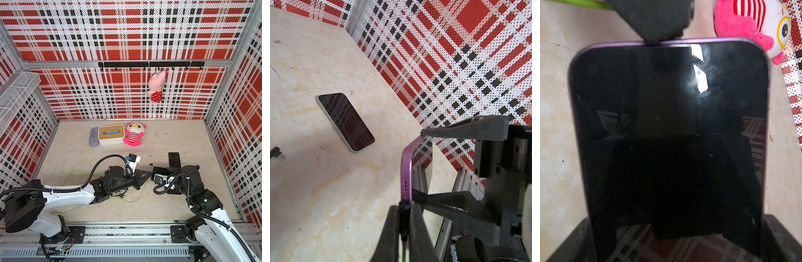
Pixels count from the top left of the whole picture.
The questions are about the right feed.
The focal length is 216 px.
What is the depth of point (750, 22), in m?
0.353
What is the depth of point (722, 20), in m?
0.378
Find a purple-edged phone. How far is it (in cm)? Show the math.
Position in the image: (670, 141)
Edges: (582, 173), (764, 173)
Size in pixels = 764 − 582 = 182 px
Real size ≈ 6.9 cm
Distance from the camera = focal length × real size / size in pixels = 216 × 6.9 / 182 = 8.2 cm
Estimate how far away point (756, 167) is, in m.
0.082
